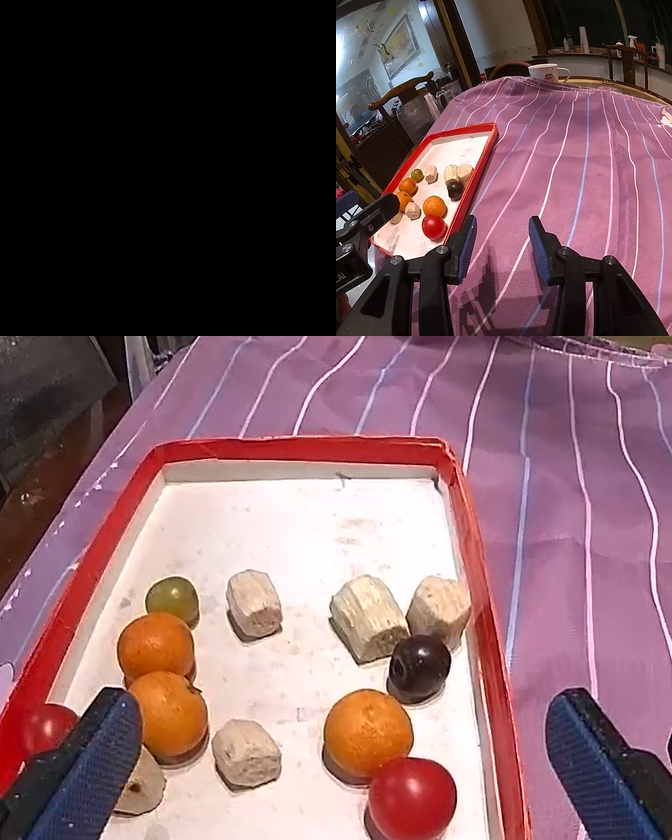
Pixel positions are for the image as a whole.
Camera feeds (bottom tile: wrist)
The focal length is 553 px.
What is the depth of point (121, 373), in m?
0.896
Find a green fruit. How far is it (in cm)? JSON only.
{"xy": [171, 598], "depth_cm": 25.9}
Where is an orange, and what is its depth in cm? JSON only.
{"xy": [369, 734], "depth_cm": 19.0}
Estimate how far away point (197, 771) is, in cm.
20.5
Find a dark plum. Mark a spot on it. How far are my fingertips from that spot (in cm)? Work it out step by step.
Where the fingertips would meet: pixel (343, 684), depth: about 13.1 cm
Dark plum: pixel (420, 669), depth: about 22.4 cm
Forward = object depth - fingertip depth = 22.4 - 13.1 = 9.3 cm
Right of the fingertips: about 3.2 cm
Down from the fingertips: about 1.9 cm
Straight-line distance = sqrt(forward^2 + right^2 + down^2) = sqrt(9.3^2 + 3.2^2 + 1.9^2) = 10.0 cm
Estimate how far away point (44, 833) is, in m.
0.067
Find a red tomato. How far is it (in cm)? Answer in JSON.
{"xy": [412, 799], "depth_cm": 16.9}
